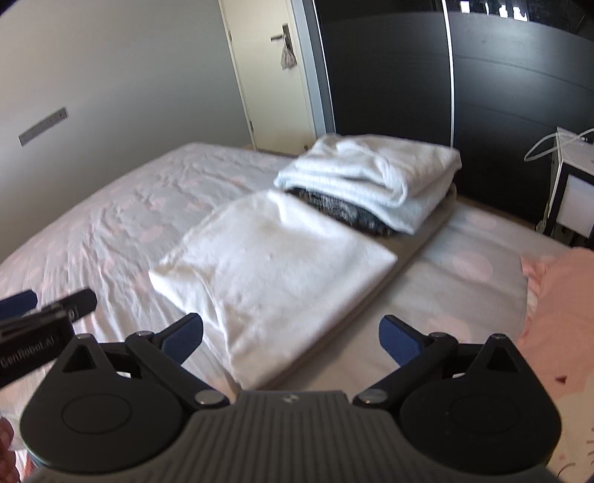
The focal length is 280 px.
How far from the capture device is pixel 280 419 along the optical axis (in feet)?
0.163

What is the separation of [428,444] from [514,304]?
401 millimetres

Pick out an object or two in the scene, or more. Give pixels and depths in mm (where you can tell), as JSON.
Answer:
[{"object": "white folded garment", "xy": [275, 260], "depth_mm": 380}, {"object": "pink garment", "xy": [557, 297]}]

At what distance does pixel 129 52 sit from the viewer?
3.889ft

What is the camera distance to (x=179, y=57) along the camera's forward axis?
145.4 cm

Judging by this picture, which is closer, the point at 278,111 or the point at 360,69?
the point at 360,69

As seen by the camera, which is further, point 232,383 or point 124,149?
point 124,149

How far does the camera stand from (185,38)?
1.409m

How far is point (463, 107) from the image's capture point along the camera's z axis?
1.069 meters

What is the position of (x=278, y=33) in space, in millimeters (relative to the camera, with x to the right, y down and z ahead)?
(-111, -1470, 1453)

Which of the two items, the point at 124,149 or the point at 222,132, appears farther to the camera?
the point at 222,132

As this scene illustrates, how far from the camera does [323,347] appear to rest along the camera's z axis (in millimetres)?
319

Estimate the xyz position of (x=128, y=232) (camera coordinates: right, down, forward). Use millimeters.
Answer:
(-455, -53, 659)

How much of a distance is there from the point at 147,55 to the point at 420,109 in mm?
1720

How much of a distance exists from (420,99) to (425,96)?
0.034 m

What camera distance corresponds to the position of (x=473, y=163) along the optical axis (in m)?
1.201

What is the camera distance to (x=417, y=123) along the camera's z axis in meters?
1.314

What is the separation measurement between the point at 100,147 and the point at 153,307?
153.5 centimetres
